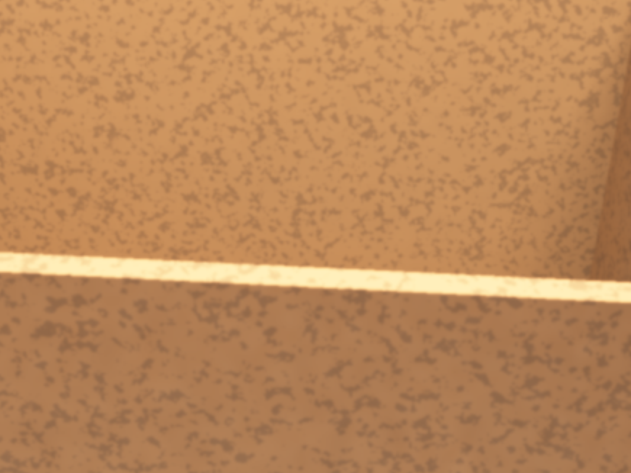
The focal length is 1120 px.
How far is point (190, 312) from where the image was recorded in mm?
340

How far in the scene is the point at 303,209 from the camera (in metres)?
0.614

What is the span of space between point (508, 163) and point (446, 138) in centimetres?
3.6

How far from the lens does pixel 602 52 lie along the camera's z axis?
54.9cm

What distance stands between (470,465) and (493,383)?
0.119 ft

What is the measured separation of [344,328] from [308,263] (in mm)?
296

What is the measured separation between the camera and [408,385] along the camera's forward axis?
13.74 inches

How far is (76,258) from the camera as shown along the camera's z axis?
34.2 centimetres

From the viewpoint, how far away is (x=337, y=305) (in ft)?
1.095

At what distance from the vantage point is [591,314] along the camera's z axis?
328mm

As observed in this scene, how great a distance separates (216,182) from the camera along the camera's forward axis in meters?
0.608

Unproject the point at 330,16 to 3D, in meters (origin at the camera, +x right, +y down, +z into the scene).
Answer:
(0.007, -0.108, 0.550)

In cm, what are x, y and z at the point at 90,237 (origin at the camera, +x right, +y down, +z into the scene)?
(-12.7, 0.1, 63.6)

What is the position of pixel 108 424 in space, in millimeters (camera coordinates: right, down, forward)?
(-69, 62, 369)

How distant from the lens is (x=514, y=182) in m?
0.593
